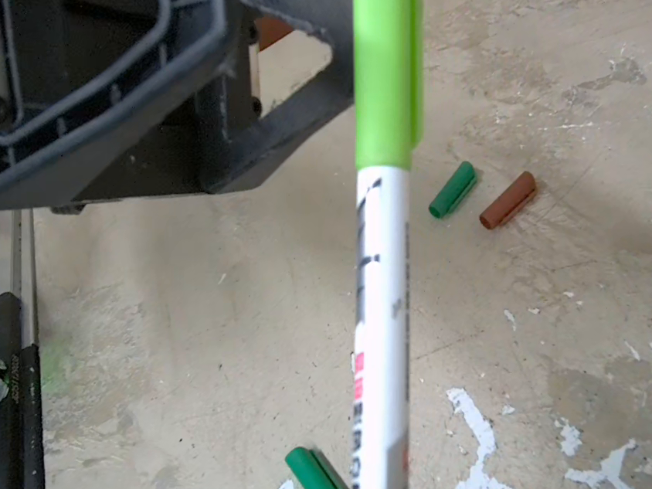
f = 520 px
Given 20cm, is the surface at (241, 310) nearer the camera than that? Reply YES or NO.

NO.

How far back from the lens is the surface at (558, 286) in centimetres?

27.1cm.

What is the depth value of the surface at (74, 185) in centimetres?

12.3cm.

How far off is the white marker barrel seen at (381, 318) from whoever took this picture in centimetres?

9.3cm.

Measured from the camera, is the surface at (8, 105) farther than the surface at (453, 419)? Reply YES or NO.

NO.

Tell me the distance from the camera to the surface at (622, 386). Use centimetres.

22.6cm.

